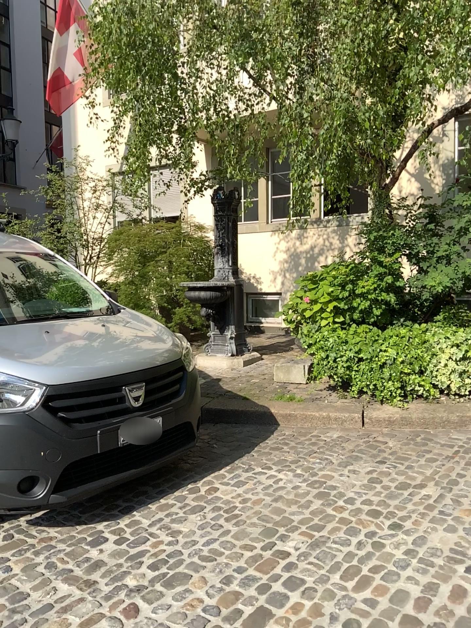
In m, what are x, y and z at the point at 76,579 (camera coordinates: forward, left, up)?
(2.29, 0.70, -1.17)

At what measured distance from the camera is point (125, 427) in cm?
285

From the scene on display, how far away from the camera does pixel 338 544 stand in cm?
248

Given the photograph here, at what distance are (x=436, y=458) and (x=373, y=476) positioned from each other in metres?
0.53

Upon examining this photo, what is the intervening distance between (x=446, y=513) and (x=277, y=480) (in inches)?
38.8

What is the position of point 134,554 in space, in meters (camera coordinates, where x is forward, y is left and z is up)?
(2.46, 0.48, -1.14)

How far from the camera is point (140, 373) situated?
2.97 meters

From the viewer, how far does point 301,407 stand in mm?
4723

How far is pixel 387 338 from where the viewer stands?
4641 millimetres

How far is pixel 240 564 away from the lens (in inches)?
92.6

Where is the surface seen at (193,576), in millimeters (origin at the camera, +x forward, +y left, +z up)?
(2273, 186, -1150)

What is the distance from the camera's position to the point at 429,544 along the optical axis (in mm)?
2441

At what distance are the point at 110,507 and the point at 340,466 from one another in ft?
4.84

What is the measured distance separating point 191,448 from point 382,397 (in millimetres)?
1833

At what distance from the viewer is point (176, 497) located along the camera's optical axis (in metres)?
3.04

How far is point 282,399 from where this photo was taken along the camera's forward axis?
16.3 feet
